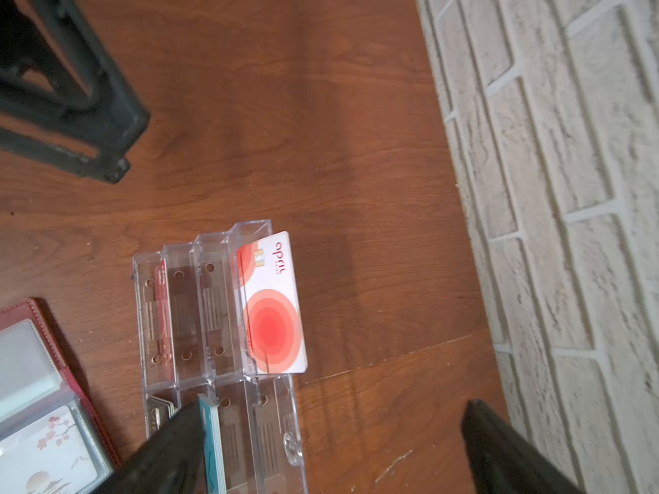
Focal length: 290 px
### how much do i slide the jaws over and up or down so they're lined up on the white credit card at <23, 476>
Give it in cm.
20.9 left, 12.9 down

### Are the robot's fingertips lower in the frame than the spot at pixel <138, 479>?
no

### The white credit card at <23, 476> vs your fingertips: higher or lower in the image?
lower

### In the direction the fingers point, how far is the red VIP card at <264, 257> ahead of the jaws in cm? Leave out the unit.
11.8

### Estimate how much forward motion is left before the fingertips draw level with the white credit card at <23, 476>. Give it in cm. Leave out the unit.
5.2

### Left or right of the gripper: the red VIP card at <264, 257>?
left

